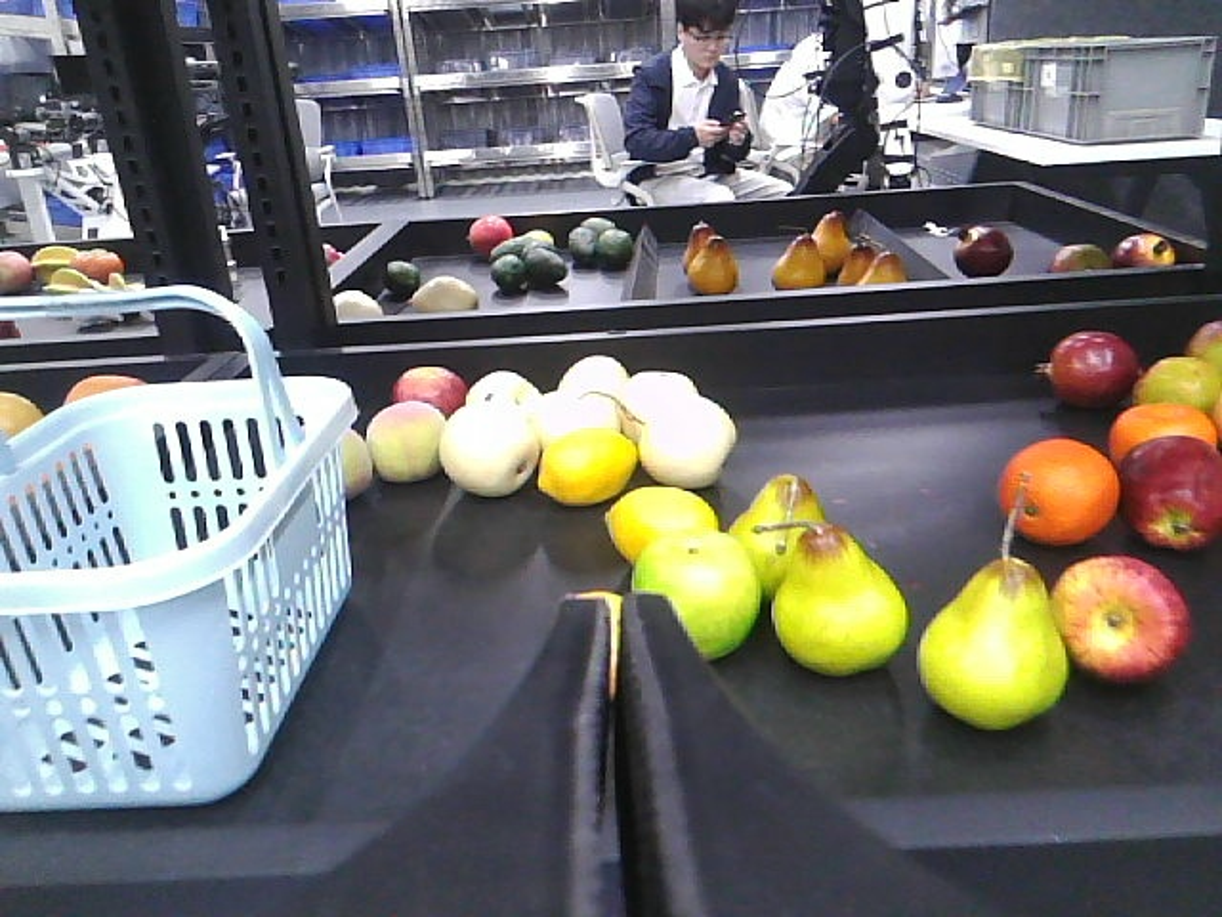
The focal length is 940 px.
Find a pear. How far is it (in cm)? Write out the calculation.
Pixel: (837, 606)
Endpoints: (789, 564), (885, 660)
Size in the image = sqrt((885 - 789)^2 + (660 - 564)^2) = 136 px
Actual size: about 7.5 cm
Distance from the camera = focal length * actual size / size in the image = 940 * 7.5 / 136 = 51.8 cm
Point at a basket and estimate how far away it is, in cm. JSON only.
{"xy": [176, 564], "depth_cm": 41.9}
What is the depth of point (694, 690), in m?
0.092
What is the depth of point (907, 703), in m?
0.533
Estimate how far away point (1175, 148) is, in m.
2.076
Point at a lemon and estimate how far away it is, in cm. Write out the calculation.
Pixel: (587, 467)
Endpoints: (539, 467), (634, 467)
Size in the image = 634 - 539 = 95 px
Actual size: about 8.0 cm
Distance from the camera = focal length * actual size / size in the image = 940 * 8.0 / 95 = 79.2 cm
